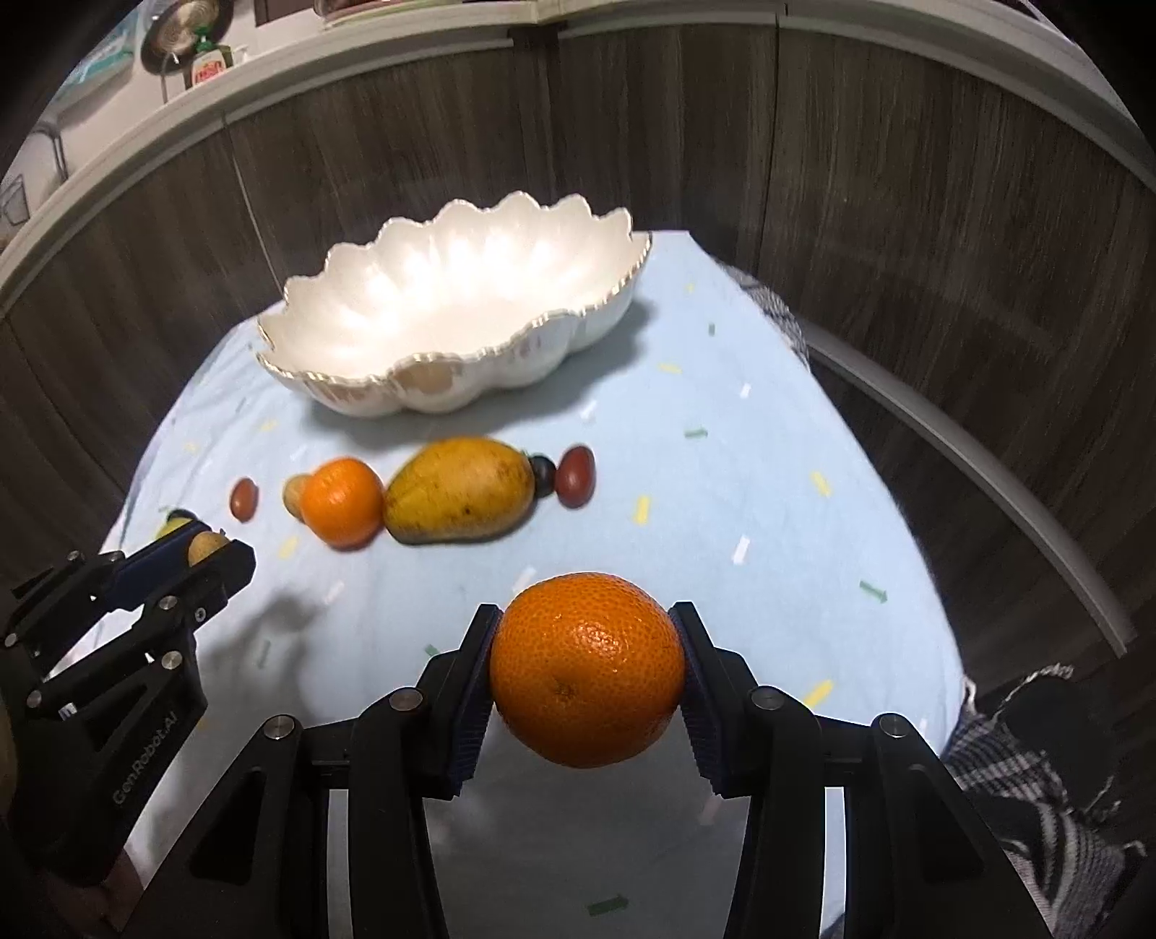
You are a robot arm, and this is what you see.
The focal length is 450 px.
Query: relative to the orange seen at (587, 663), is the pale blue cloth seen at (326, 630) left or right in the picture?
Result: left
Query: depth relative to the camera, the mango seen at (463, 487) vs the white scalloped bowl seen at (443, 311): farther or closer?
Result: closer
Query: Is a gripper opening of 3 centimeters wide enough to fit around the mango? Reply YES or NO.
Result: NO
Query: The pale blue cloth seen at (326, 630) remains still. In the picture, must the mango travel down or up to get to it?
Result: down
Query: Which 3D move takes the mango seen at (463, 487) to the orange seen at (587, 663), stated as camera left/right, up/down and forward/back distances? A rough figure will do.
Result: 5 centimeters right, 4 centimeters down, 10 centimeters back
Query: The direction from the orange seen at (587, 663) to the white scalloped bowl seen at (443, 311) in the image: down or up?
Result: up
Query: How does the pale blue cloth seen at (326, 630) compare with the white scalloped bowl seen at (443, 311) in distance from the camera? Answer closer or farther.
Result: closer
